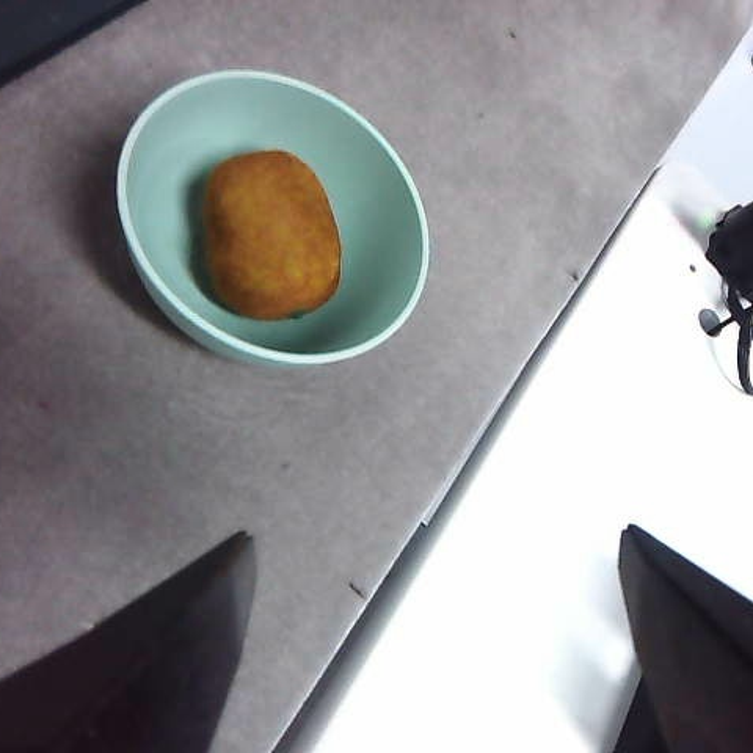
1. How far the fingers are from the mint-teal bowl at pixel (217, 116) in cm? Return JSON.
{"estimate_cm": 23.3}
